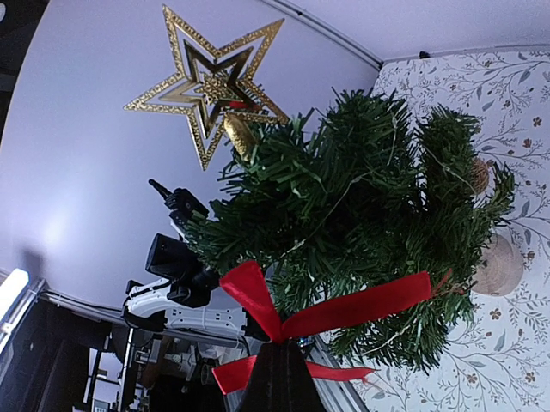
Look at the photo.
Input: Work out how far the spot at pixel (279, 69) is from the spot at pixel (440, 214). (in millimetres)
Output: About 668 mm.
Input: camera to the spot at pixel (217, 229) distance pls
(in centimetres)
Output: About 15.9 cm.
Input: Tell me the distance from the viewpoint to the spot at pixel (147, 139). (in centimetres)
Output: About 68.4 cm.
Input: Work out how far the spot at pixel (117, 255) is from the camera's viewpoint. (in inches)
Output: About 29.2 in.
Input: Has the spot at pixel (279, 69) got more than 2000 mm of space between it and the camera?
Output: No.
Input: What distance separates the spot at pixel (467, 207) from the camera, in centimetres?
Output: About 16.1 cm.
